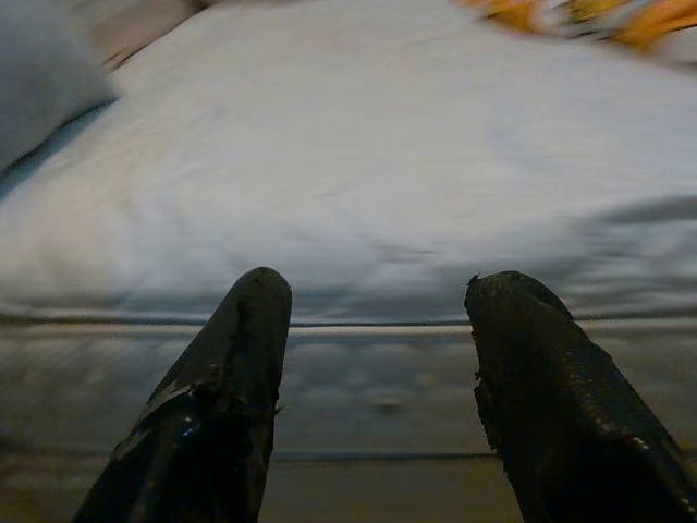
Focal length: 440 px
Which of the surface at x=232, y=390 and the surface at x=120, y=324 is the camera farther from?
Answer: the surface at x=120, y=324
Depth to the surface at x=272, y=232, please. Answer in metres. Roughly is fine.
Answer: 0.45 metres
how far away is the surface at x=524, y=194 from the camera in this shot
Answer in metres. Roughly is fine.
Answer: 0.45 metres
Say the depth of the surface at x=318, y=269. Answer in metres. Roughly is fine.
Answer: 0.43 metres
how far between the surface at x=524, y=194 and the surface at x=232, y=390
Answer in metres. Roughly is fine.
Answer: 0.44 metres
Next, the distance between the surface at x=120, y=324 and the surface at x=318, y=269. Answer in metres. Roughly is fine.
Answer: 0.21 metres
